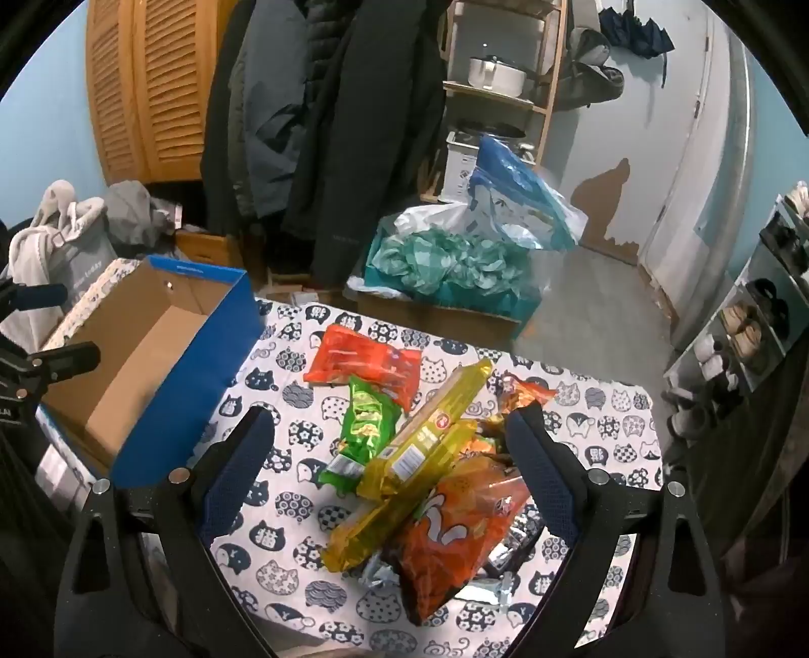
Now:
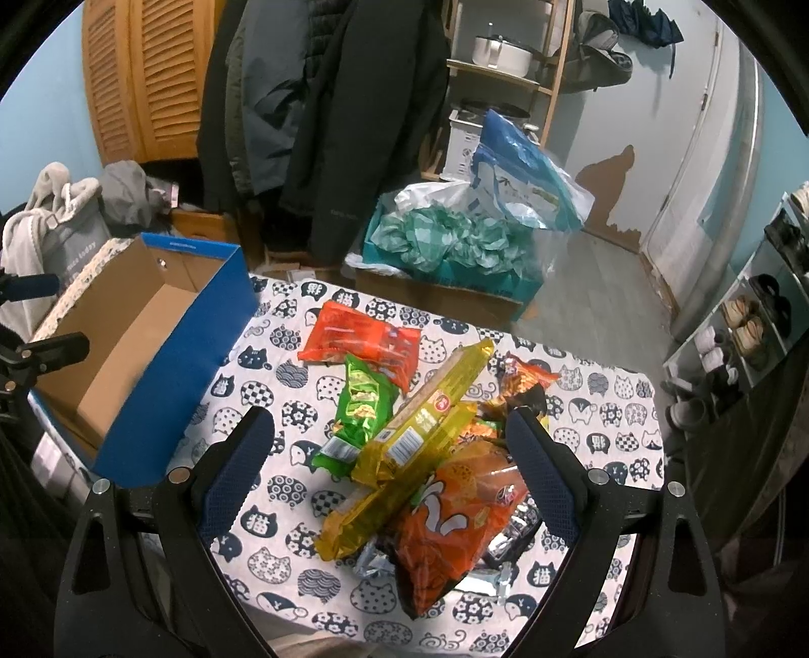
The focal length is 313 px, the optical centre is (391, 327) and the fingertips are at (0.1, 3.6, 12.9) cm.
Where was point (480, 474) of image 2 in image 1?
[478, 487]
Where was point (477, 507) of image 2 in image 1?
[476, 518]
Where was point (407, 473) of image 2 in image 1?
[410, 488]
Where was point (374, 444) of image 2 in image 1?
[378, 461]
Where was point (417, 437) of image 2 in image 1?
[419, 453]
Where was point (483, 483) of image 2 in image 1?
[481, 495]
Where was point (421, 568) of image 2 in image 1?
[424, 577]
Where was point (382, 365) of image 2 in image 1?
[385, 385]
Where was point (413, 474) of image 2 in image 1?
[415, 489]
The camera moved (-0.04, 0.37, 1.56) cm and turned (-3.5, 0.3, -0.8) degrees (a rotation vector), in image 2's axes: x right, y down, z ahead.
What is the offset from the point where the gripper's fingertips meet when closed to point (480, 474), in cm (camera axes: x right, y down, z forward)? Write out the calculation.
Same point in image 1: (478, 487)
Lens distortion: too large to triangulate
Estimated depth ≈ 20.2 cm
Right of the camera ≈ 6.4 cm
Down from the camera ≈ 10.6 cm
Offset = (right, down, depth) − fingertips = (6.4, 10.6, 20.2) − (0.1, 3.6, 12.9) = (6.3, 7.0, 7.3) cm
Is that point where the fingertips would close? no
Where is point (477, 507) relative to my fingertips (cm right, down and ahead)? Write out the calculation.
Same point in image 1: (476, 518)
Lens distortion: too large to triangulate
Estimated depth ≈ 19.1 cm
Right of the camera ≈ 6.1 cm
Down from the camera ≈ 12.9 cm
Offset = (right, down, depth) − fingertips = (6.1, 12.9, 19.1) − (0.1, 3.6, 12.9) = (6.0, 9.3, 6.2) cm
Is that point where the fingertips would close? no
